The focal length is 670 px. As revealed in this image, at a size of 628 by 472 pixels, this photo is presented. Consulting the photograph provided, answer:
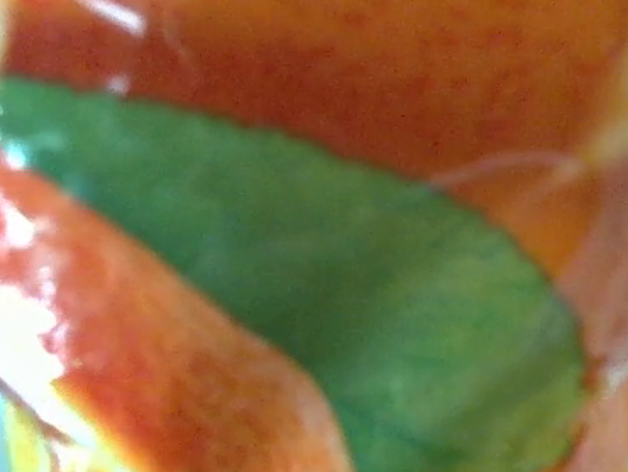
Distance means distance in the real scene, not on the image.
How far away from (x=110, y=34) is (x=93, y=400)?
0.092ft

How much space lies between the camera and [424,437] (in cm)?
5.3

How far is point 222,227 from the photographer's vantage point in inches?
2.05

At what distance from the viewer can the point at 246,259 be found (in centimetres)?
5.2

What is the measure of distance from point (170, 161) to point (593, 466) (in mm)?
46

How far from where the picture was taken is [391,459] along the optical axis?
0.05 meters

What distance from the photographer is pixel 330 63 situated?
0.05 metres

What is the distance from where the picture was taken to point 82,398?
0.168 ft

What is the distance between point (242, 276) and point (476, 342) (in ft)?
0.07

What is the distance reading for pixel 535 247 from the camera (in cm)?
5.6

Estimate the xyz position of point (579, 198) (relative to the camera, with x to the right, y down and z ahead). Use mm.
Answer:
(23, -3, 57)

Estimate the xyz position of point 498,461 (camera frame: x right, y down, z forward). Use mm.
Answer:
(15, 19, 55)

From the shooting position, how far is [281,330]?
5.3 centimetres

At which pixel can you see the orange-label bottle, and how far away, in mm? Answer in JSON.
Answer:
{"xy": [358, 142], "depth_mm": 52}
